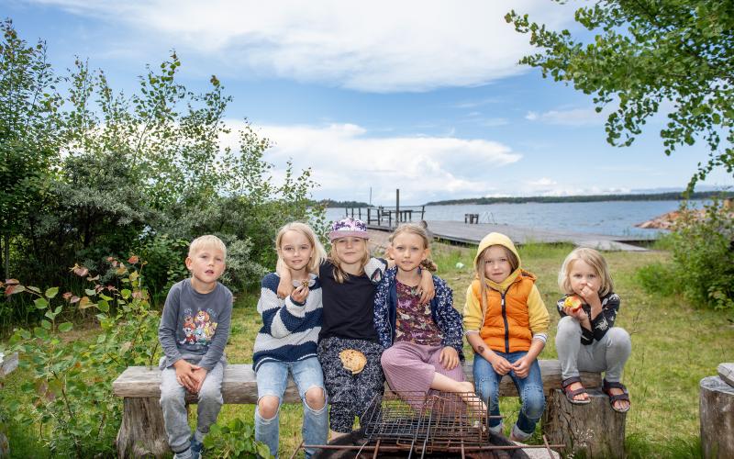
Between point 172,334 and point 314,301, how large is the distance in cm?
94

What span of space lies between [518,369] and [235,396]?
1832mm

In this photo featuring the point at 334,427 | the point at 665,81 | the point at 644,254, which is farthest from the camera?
the point at 644,254

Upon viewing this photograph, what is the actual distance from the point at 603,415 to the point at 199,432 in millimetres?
2569

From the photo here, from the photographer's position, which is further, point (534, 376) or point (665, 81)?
point (665, 81)

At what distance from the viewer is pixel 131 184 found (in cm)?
855

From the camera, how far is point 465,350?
21.6 ft

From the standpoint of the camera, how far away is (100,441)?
3.53m

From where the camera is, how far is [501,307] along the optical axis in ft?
11.8

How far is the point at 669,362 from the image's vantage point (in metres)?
6.33

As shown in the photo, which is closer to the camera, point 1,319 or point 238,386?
point 238,386

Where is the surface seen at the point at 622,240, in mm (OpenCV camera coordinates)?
(9504, 427, 19922)

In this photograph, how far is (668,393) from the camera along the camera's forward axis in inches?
212

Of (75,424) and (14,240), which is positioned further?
(14,240)

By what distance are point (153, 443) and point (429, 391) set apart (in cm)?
185

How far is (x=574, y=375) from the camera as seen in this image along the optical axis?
3.45 metres

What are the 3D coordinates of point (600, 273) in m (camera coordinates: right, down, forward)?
(1.54, 0.29, 3.53)

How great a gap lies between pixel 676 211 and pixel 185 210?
8522mm

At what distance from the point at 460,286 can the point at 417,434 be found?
27.4ft

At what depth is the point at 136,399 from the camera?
3.49m

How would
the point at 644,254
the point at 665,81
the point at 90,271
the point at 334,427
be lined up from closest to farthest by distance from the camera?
1. the point at 334,427
2. the point at 665,81
3. the point at 90,271
4. the point at 644,254

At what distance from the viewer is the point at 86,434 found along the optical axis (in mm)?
3461

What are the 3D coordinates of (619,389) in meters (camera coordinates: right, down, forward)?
(1.62, 1.03, 3.43)
